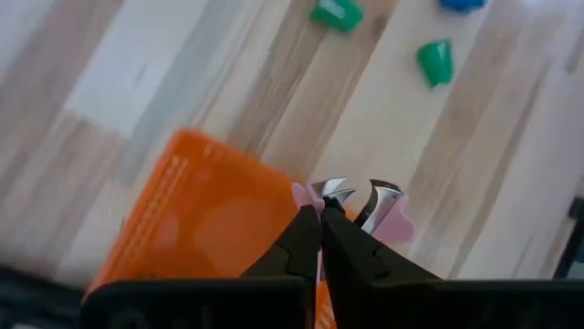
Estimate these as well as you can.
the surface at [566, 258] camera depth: 34.1 cm
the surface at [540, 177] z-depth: 32.1 cm
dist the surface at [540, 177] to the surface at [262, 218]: 31.0 cm
